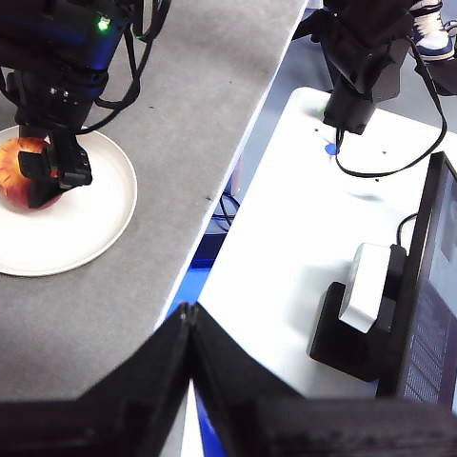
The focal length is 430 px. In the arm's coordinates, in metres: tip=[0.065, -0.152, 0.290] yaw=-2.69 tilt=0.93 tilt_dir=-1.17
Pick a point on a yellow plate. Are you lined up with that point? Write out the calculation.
Yellow plate: at (98, 219)
Going straight down, the gripper lands at: (169, 439)
Gap right in the picture ≈ -0.083 m
Gap up in the picture ≈ 0.216 m
Picture right, in the arm's axes = (cos(yaw), sin(yaw)) = (cos(-2.69), sin(-2.69)) = (-0.900, -0.436)
Picture up, in the arm's axes = (-sin(yaw), cos(yaw)) = (0.436, -0.900)
Move = gap right × picture right + gap up × picture up = -0.083 × (-0.900, -0.436) + 0.216 × (0.436, -0.900) = (0.169, -0.158) m
New position = tip + move = (0.065, -0.152) + (0.169, -0.158) = (0.234, -0.310) m
Distance to move = √(0.169² + (-0.158)²) = 0.231 m
Lined up (within 0.02 m)? 0.231 ≥ 0.02, so no
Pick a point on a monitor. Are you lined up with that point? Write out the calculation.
Monitor: at (449, 305)
Going straight down, the gripper lands at: (169, 439)
Gap right in the picture ≈ 0.230 m
Gap up in the picture ≈ 0.092 m
Picture right, in the arm's axes = (cos(yaw), sin(yaw)) = (cos(-2.69), sin(-2.69)) = (-0.900, -0.436)
Picture up, in the arm's axes = (-sin(yaw), cos(yaw)) = (0.436, -0.900)
Move = gap right × picture right + gap up × picture up = 0.230 × (-0.900, -0.436) + 0.092 × (0.436, -0.900) = (-0.167, -0.183) m
New position = tip + move = (0.065, -0.152) + (-0.167, -0.183) = (-0.102, -0.335) m
Distance to move = √((-0.167)² + (-0.183)²) = 0.248 m
Lined up (within 0.02 m)? 0.248 ≥ 0.02, so no
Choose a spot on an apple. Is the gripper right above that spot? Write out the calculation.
Apple: at (12, 171)
Going straight down, the gripper lands at: (169, 439)
Gap right in the picture ≈ -0.166 m
Gap up in the picture ≈ 0.238 m
Picture right, in the arm's axes = (cos(yaw), sin(yaw)) = (cos(-2.69), sin(-2.69)) = (-0.900, -0.436)
Picture up, in the arm's axes = (-sin(yaw), cos(yaw)) = (0.436, -0.900)
Move = gap right × picture right + gap up × picture up = -0.166 × (-0.900, -0.436) + 0.238 × (0.436, -0.900) = (0.253, -0.142) m
New position = tip + move = (0.065, -0.152) + (0.253, -0.142) = (0.318, -0.294) m
Distance to move = √(0.253² + (-0.142)²) = 0.290 m
Lined up (within 0.02 m)? 0.290 ≥ 0.02, so no
